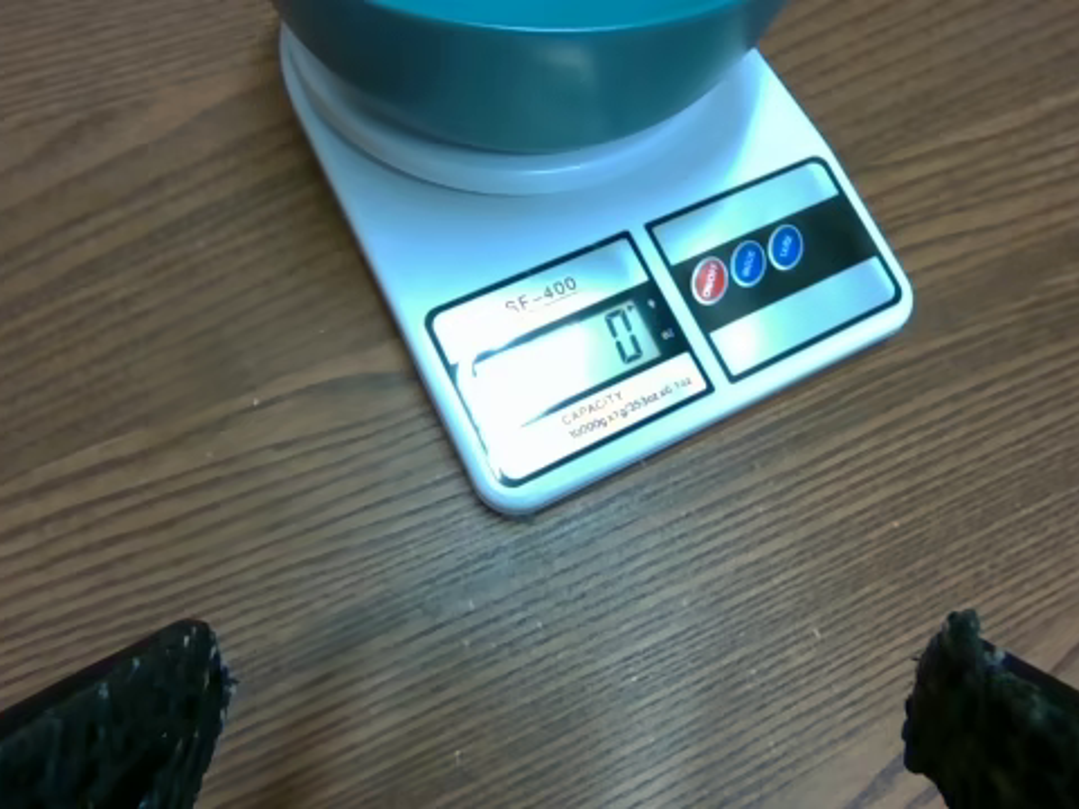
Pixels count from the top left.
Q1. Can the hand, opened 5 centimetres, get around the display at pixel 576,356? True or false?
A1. True.

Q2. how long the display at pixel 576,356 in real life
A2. ~5.2 centimetres.

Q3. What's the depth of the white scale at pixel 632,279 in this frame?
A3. ~21.7 centimetres.

